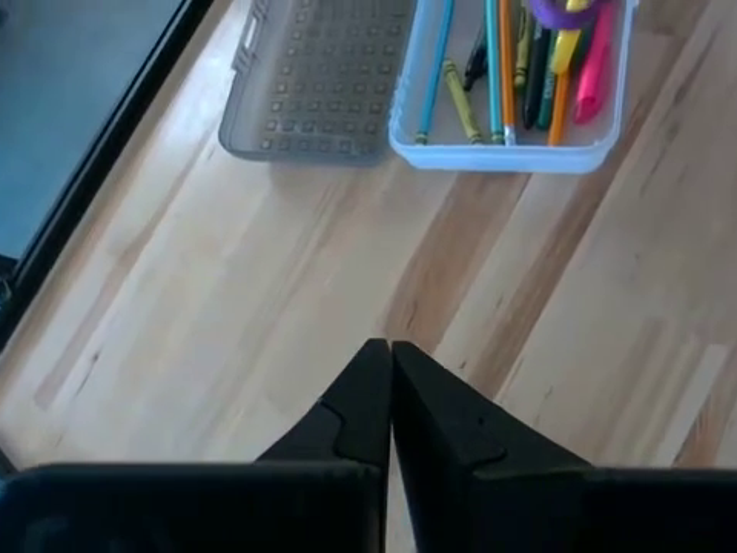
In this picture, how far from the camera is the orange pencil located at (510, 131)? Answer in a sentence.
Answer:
The orange pencil located at (510, 131) is at a depth of 0.315 metres.
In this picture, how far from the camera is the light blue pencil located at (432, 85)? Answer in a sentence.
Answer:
The light blue pencil located at (432, 85) is at a depth of 0.344 metres.
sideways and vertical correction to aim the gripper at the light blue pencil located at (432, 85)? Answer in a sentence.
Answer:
The end effector points straight at the light blue pencil located at (432, 85) after shifting 0.046 metres to the right and 0.066 metres up.
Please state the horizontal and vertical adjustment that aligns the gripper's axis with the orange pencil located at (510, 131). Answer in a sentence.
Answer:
For a straight-on approach to the orange pencil located at (510, 131), shift the end effector 0.091 metres to the right and 0.037 metres up.
